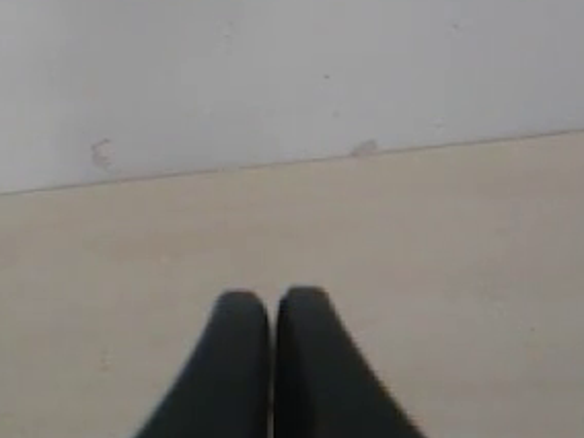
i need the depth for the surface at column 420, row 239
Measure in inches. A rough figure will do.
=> About 25 in
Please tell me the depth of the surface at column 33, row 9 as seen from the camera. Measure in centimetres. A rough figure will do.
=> About 71 cm
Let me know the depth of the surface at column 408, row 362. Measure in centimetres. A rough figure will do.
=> About 54 cm
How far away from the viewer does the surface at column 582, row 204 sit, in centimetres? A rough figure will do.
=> About 62 cm
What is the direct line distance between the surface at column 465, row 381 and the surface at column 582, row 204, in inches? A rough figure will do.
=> About 6 in
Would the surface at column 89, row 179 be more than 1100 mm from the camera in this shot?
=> No
